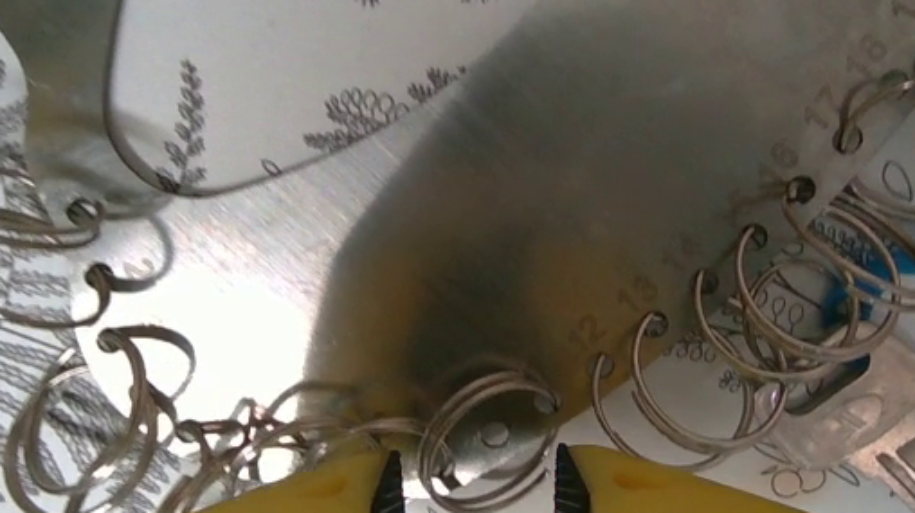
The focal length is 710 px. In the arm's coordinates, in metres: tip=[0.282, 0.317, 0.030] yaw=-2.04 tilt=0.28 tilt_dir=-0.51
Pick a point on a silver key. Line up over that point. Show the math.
Silver key: at (865, 423)
Spot straight below the gripper: (477, 427)
Gap right in the picture ≈ 0.062 m
Gap up in the picture ≈ -0.002 m
Picture right, in the arm's axes = (cos(yaw), sin(yaw)) = (cos(-2.04), sin(-2.04)) = (-0.452, -0.892)
Picture up, in the arm's axes = (-sin(yaw), cos(yaw)) = (0.892, -0.452)
Move = gap right × picture right + gap up × picture up = 0.062 × (-0.452, -0.892) + (-0.002) × (0.892, -0.452) = (-0.030, -0.054) m
New position = tip + move = (0.282, 0.317) + (-0.030, -0.054) = (0.252, 0.263) m
Distance to move = √((-0.030)² + (-0.054)²) = 0.062 m
Lined up before the move (within 0.02 m)? 0.062 ≥ 0.02, so no
